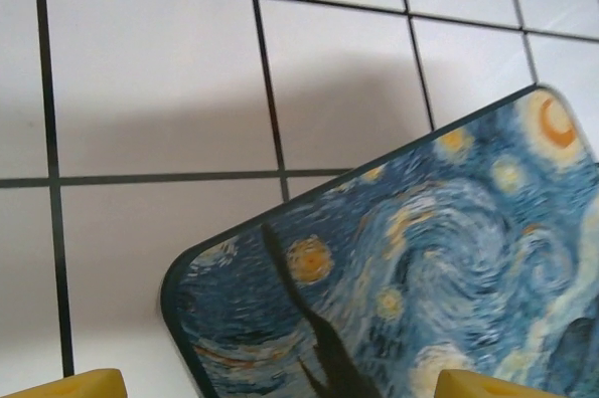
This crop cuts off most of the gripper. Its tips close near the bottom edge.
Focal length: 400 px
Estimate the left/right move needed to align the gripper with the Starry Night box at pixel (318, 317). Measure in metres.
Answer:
0.010 m to the right
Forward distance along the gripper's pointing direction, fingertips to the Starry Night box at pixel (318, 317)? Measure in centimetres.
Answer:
1.7 cm
